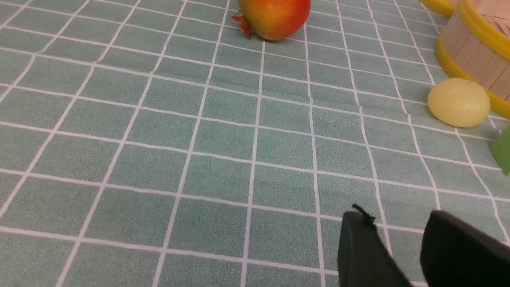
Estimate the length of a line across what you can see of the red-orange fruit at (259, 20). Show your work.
True size ≈ 7.7 cm
Edge pixels: (234, 20), (306, 20)
Size in pixels = 306 − 234 = 72 px
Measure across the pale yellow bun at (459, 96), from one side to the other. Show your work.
True size ≈ 4.6 cm
Edge pixels: (459, 77), (459, 127)
Size in pixels = 127 − 77 = 50 px
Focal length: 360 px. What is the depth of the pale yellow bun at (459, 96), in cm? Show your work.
Depth = focal length × true size ÷ size in pixels = 360 × 4.6 ÷ 50 = 33.1 cm
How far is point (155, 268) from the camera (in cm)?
19.5
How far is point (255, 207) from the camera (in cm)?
23.5
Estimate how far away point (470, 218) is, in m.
0.266
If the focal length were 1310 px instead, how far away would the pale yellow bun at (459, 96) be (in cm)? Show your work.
Depth = focal length × true size ÷ size in pixels = 1310 × 4.6 ÷ 50 = 120.5 cm
